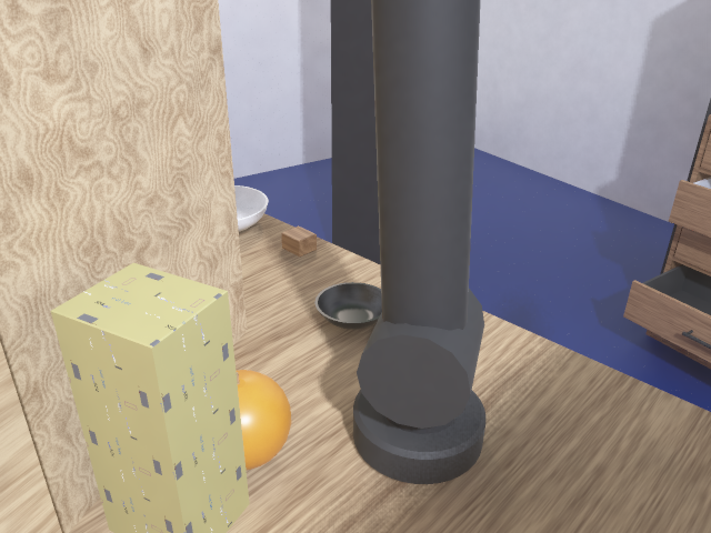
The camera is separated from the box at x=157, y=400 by 354 mm.
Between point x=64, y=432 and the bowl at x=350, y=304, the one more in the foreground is point x=64, y=432.
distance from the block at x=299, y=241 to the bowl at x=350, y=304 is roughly 142 mm
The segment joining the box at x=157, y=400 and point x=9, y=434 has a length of 101 mm.
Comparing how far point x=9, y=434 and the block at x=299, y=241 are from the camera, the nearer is point x=9, y=434.
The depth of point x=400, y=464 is 488 mm.
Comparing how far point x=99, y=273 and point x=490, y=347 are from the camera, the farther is point x=490, y=347.
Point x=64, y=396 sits 428 mm from the camera.
